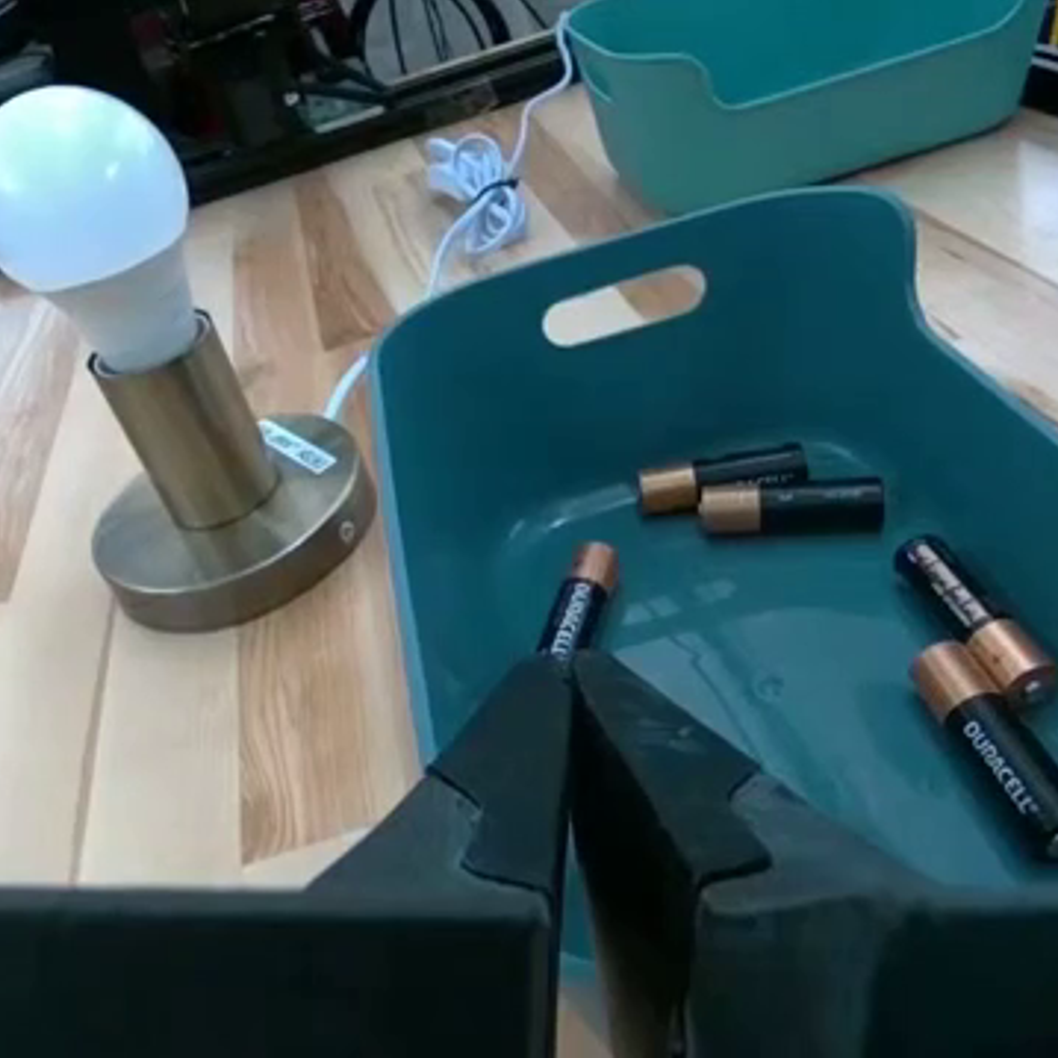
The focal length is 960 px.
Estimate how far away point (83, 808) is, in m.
0.26
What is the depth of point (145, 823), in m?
0.25
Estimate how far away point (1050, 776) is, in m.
0.19
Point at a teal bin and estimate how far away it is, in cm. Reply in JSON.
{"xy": [738, 128], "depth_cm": 40.4}
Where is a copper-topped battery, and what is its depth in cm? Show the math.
Location: (673, 484)
Edges: (641, 494), (806, 463)
Size in the image = sqrt((806 - 641)^2 + (494 - 463)^2) = 168 px
Real size ≈ 4.8 cm
Depth = focal length * real size / size in the image = 960 * 4.8 / 168 = 27.4 cm
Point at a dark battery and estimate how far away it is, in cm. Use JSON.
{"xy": [1000, 750], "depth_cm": 19.4}
